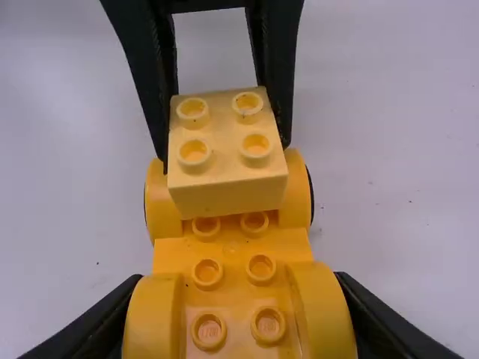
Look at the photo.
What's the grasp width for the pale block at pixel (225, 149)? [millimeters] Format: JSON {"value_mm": 33}
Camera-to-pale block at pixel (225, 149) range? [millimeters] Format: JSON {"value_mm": 85}
